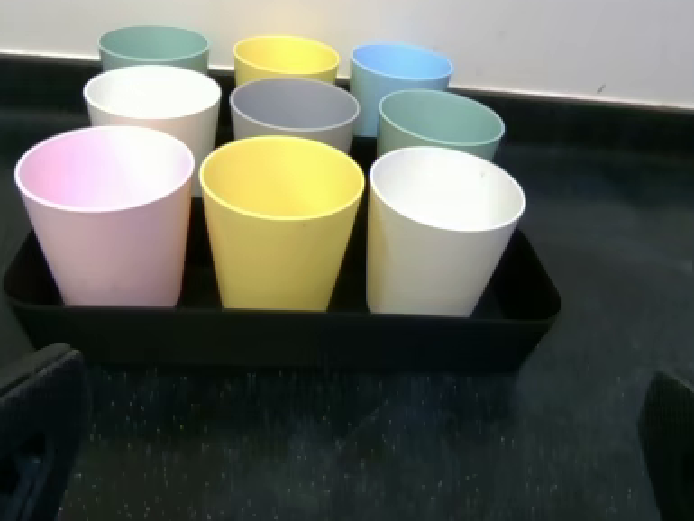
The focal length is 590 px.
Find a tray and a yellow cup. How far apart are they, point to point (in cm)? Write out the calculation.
Tray: at (195, 334), depth: about 26.6 cm
Yellow cup: at (283, 184), depth: about 29.4 cm
Offset in the image plane: about 7.9 cm
Depth offset = 29.4 - 26.6 = 2.8 cm
Distance = sqrt(offset in the image plane^2 + depth offset^2) = sqrt(7.9^2 + 2.8^2) = 8.4 cm
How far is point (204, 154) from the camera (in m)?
0.344
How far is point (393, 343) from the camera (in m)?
0.277
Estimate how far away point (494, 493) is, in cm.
24.3
